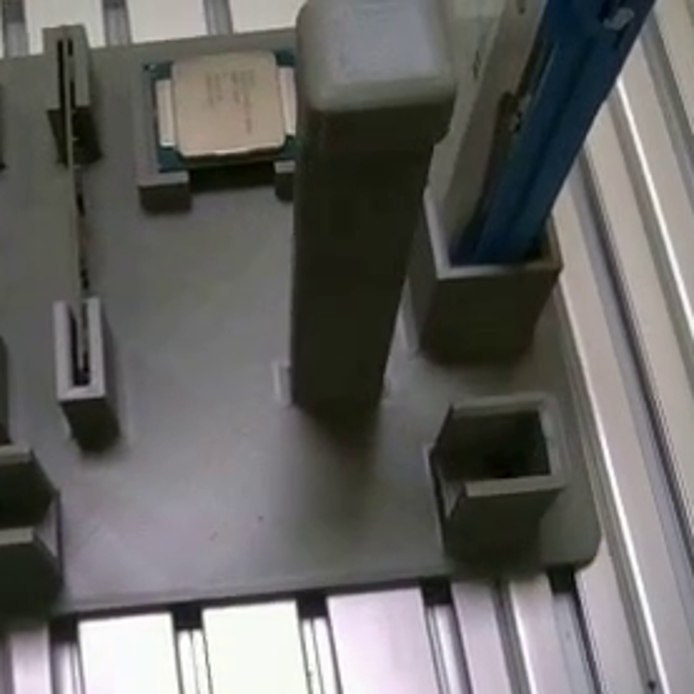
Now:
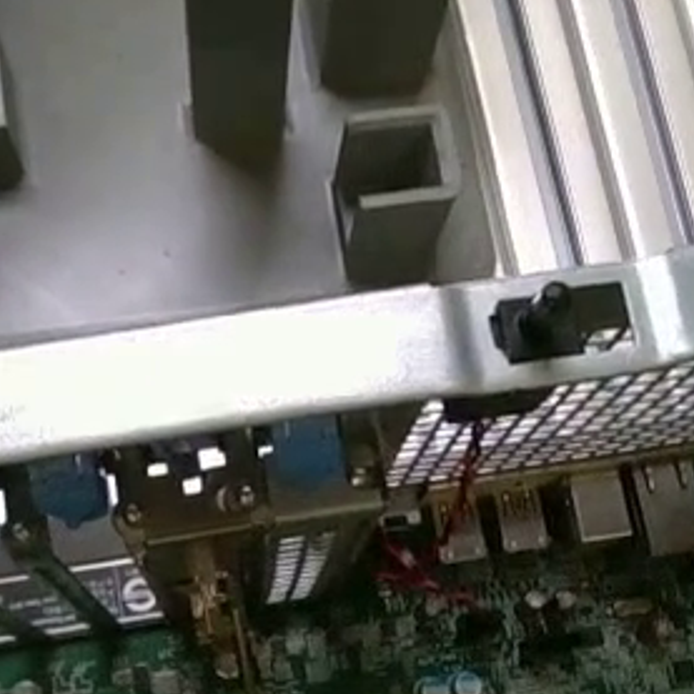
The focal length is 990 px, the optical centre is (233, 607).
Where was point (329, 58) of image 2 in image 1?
[428, 328]
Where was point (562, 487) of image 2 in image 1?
out of view
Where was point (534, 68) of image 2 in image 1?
[636, 336]
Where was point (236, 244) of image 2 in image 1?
[330, 508]
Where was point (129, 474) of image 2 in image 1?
out of view
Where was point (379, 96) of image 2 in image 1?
[479, 365]
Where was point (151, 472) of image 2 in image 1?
out of view
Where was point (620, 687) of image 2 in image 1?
out of view
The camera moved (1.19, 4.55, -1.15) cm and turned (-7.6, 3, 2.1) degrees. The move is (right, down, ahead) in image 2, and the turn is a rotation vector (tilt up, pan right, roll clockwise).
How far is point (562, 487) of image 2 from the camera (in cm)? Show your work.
In image 1: out of view, so can't triangulate
Depth by eye ~ 26.6 cm
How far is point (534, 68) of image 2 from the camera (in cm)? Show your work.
In image 1: (636, 336)
Lens distortion: too large to triangulate
Depth by eye ~ 34.2 cm
